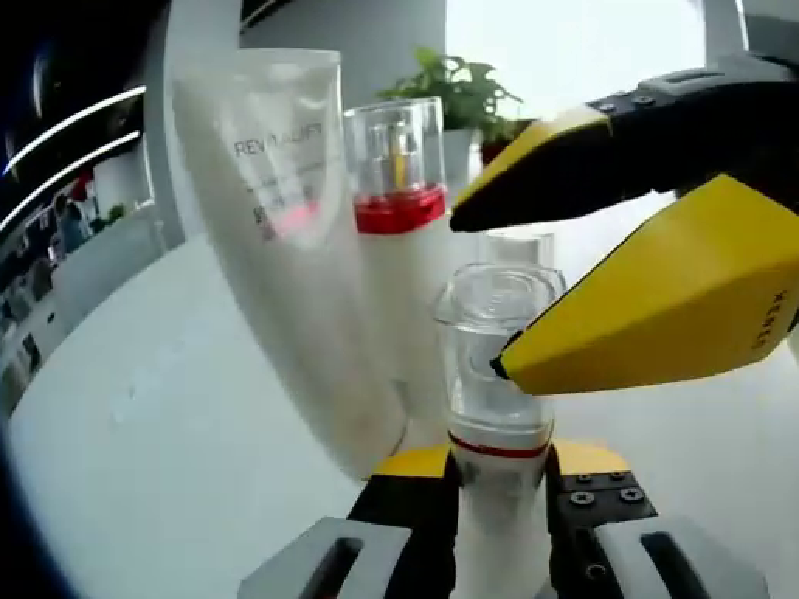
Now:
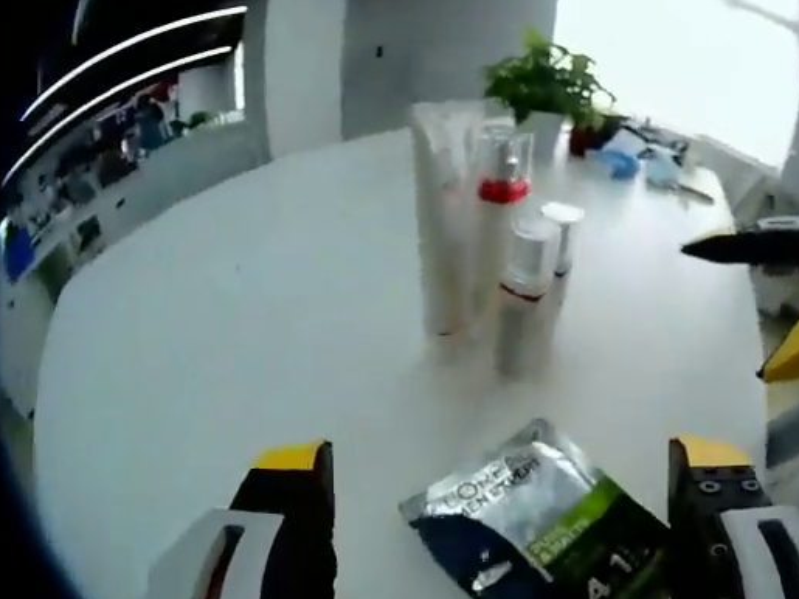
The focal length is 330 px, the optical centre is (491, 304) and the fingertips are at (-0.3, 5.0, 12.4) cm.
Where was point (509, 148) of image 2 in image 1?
[399, 126]
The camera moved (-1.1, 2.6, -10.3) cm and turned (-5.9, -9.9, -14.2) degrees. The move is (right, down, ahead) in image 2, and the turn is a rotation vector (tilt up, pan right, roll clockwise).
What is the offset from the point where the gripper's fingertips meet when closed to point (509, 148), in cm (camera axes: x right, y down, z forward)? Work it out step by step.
Match in image 1: (399, 126)
Lens distortion: large, but it mostly cancels out here
Corrected for the turn = (399, 126) rotated by (5.9, 9.9, 14.2) degrees = (506, 73)
Shift in y = 73 - 148 = -75 px
Pixels from centre = 73 - 304 = -231 px
Depth = (focal length * move down - pixels from centre * move ahead) / shift = (330 * 2.6 - (-231) * (-10.3)) / (-75) = (858 - 2379.3) / (-75) = -1521.3 / (-75) = 20.3 cm
Right of the camera ~ 1.2 cm
Down from the camera ~ -10.4 cm
Offset = (right, down, depth) - fingertips = (1.2, -10.4, 20.3) - (-0.3, 5.0, 12.4) = (1.5, -15.4, 7.9) cm
Would closing now pinch that exact spot? no
